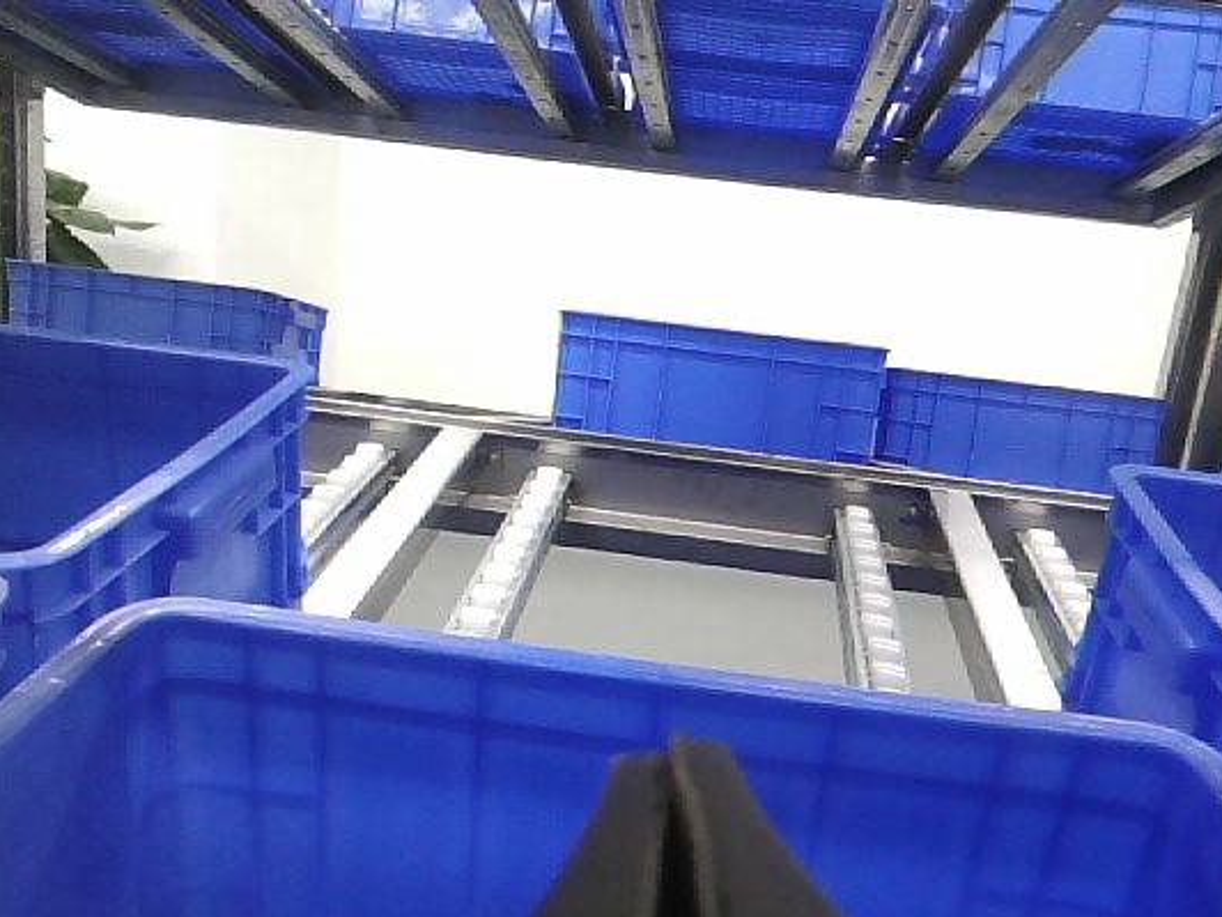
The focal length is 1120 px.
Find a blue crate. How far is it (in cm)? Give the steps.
Position in the image: (660, 380)
Edge pixels: (559, 369), (876, 407)
Size in the image = √((876 - 559)² + (407 - 369)²) = 319 px
Actual size ≈ 36.5 cm
Distance from the camera = focal length · actual size / size in the image = 1120 · 36.5 / 319 = 128.2 cm
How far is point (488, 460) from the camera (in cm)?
102.0
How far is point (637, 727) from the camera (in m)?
0.42
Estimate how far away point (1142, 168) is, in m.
1.51
